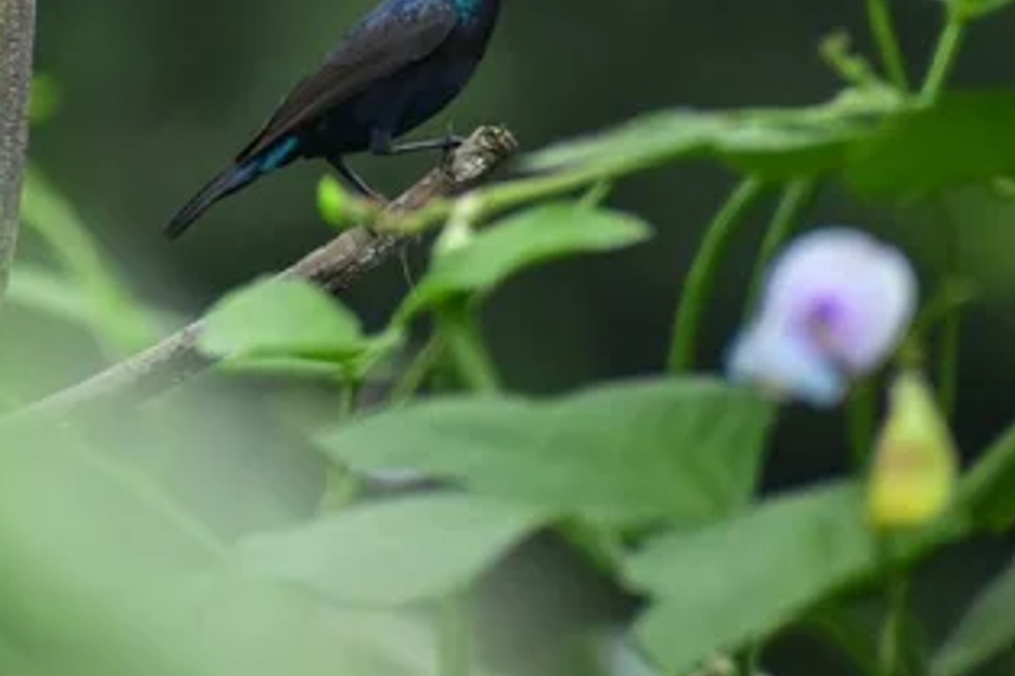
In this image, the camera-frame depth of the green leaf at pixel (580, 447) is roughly ninety centimetres.
